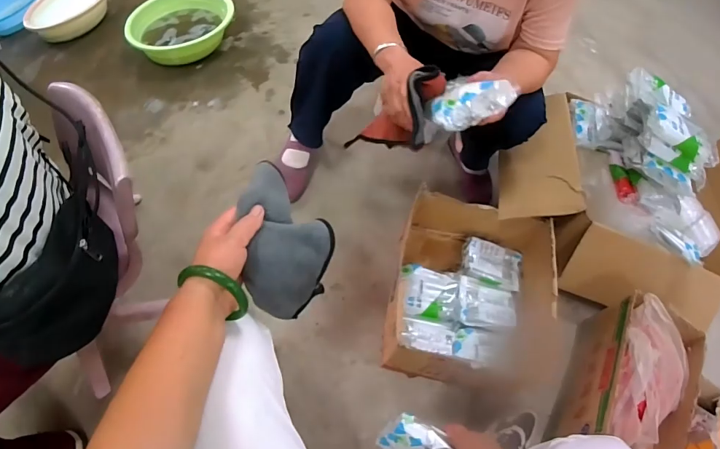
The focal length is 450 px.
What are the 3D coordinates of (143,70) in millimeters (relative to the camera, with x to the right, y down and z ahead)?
(-662, -512, 1245)

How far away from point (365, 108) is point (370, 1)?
601 mm

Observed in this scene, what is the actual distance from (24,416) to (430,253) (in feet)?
3.35

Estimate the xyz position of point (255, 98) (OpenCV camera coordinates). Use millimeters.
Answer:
(-282, -360, 1205)

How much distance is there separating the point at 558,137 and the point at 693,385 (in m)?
0.68

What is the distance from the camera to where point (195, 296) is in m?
0.41

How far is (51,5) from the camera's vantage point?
117.7cm

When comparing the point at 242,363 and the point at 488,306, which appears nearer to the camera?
the point at 242,363

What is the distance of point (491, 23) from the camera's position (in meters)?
0.78

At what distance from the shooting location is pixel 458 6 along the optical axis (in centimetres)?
76.4

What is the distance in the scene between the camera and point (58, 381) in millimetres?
732

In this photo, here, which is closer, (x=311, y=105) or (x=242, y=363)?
(x=242, y=363)

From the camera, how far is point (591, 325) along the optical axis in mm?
982

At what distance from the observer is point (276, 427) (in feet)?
1.52

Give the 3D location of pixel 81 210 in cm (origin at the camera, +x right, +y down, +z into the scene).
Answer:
(-36.5, -3.2, 51.4)

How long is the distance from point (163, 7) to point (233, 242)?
46.81 inches

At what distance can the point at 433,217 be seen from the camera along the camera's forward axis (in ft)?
3.40

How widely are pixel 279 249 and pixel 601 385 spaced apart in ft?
2.31

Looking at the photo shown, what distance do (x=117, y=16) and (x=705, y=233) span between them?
1.96m

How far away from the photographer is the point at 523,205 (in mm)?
962

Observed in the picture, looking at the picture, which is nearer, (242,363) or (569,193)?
(242,363)
